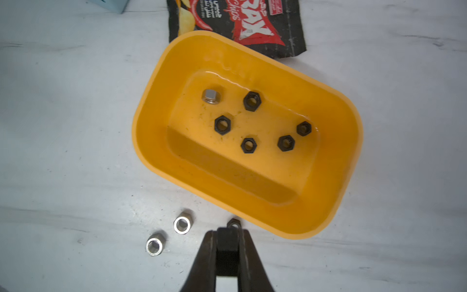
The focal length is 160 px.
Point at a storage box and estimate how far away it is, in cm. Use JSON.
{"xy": [151, 141], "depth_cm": 21.0}
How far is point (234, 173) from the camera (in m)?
0.242
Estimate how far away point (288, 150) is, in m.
0.234
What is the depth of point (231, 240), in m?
0.078
